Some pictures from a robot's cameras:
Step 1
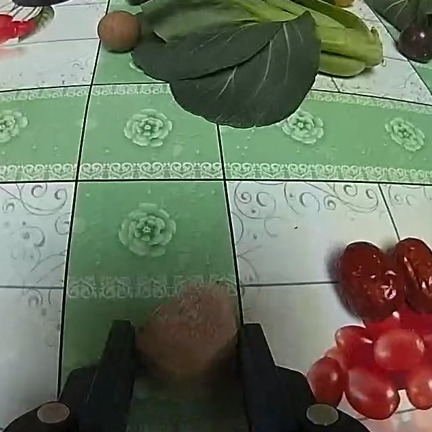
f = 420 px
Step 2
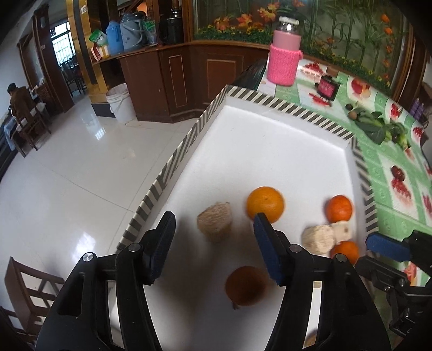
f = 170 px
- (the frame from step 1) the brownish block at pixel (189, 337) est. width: 2.6 cm.
